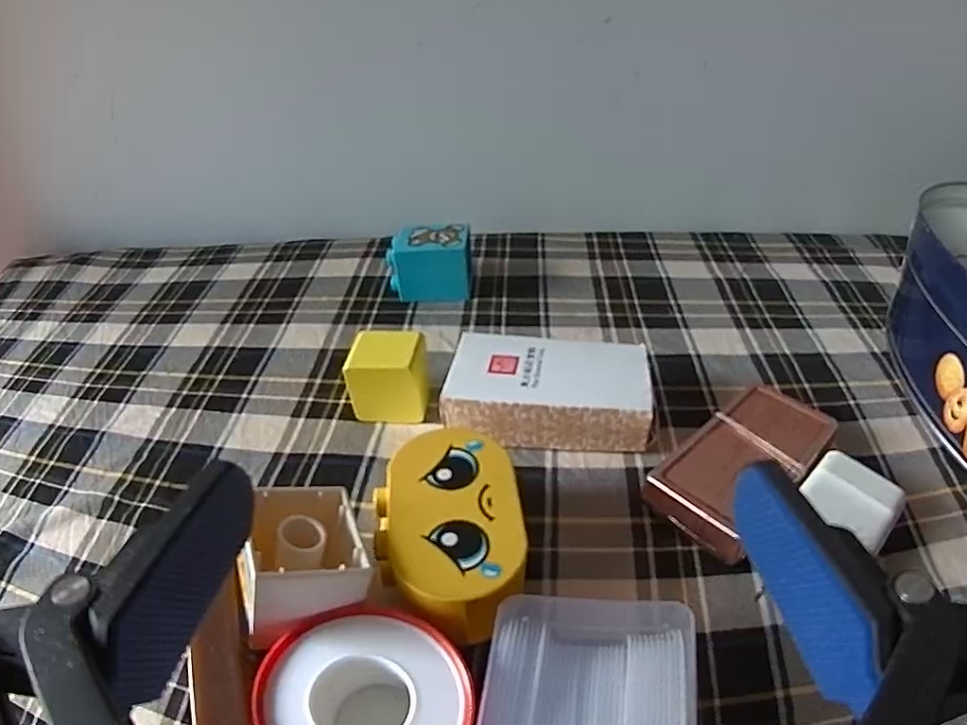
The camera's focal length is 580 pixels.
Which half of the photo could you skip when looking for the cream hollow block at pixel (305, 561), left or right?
right

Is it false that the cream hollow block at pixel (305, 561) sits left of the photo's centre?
no

